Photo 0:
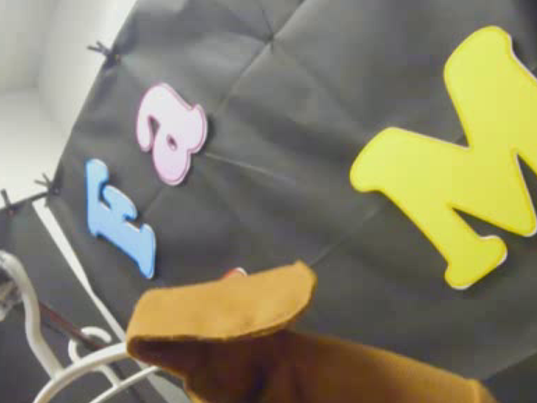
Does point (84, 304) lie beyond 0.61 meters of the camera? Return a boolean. true
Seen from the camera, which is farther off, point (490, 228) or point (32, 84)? point (32, 84)
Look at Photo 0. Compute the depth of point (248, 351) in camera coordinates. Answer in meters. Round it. 0.14
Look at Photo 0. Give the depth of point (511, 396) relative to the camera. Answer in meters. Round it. 0.60
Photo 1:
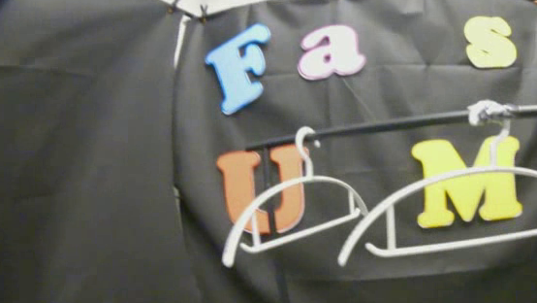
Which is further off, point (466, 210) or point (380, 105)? point (380, 105)
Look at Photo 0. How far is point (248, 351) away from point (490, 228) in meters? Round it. 0.59
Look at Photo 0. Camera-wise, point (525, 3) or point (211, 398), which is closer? point (211, 398)
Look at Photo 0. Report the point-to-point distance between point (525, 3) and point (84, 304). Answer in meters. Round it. 1.36
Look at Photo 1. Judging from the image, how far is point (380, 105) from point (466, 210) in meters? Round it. 0.45
